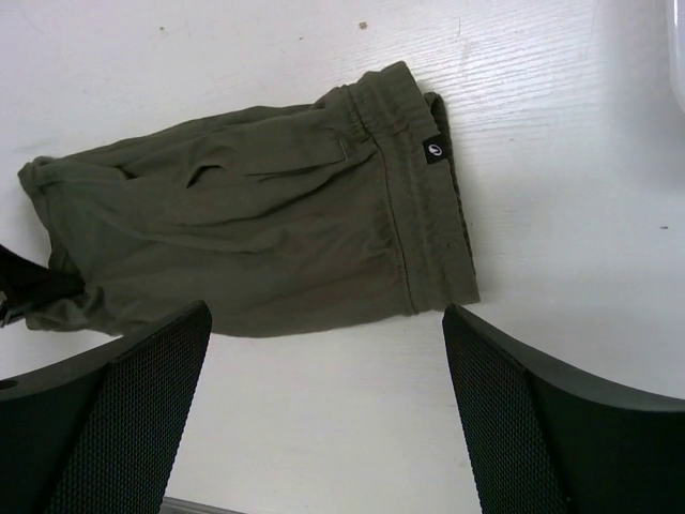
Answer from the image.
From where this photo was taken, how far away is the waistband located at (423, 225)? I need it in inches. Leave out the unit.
12.9

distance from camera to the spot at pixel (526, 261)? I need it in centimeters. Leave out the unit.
32.0

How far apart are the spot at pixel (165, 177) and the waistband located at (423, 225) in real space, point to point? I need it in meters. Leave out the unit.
0.258

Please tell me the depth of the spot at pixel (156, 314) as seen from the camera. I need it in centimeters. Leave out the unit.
43.7

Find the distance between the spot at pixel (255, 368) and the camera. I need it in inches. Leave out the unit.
17.2

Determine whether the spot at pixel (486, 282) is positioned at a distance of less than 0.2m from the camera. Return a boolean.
False

